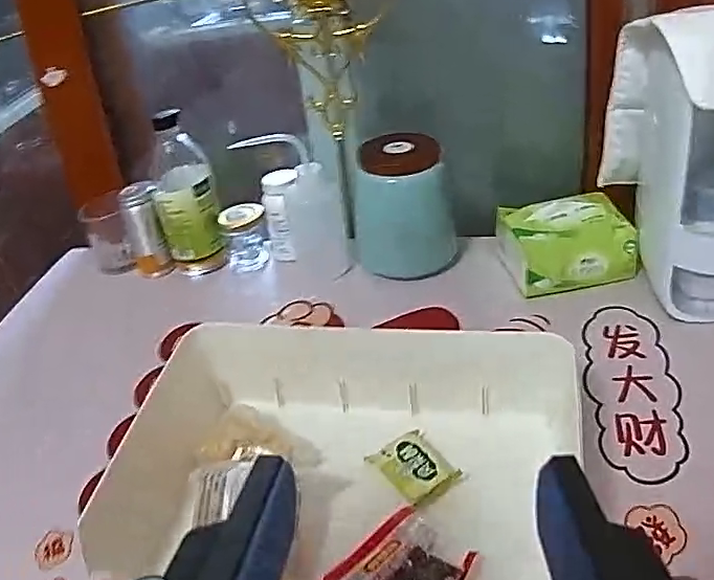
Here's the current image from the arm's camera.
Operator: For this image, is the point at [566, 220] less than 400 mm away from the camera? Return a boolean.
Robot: false
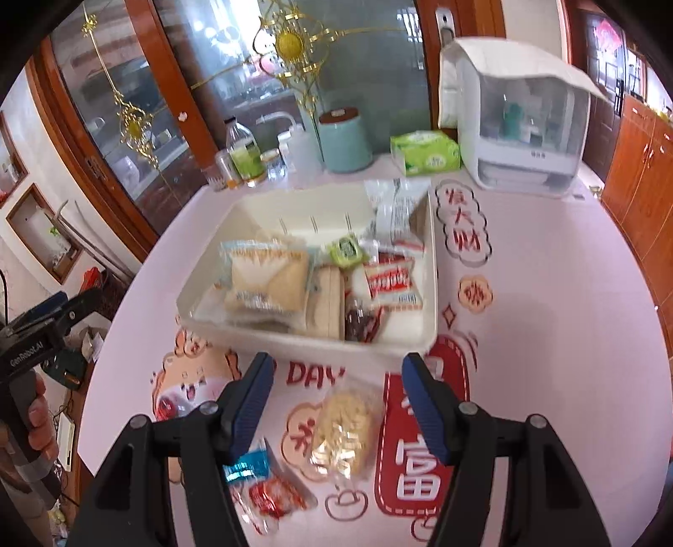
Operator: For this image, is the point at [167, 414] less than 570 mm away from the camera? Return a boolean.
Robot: true
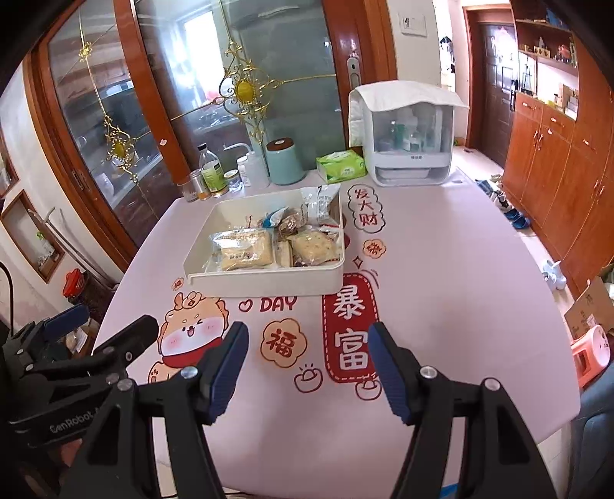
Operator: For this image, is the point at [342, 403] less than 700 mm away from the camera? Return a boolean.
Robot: true
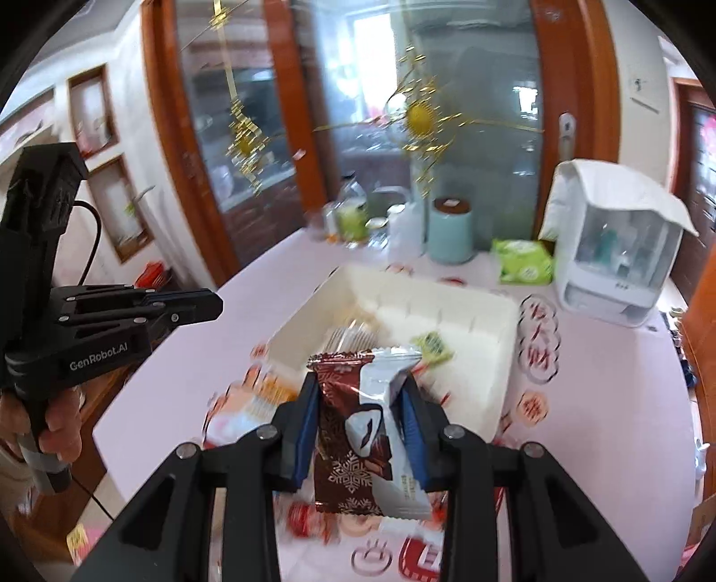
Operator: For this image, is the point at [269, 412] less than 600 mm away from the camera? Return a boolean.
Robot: true
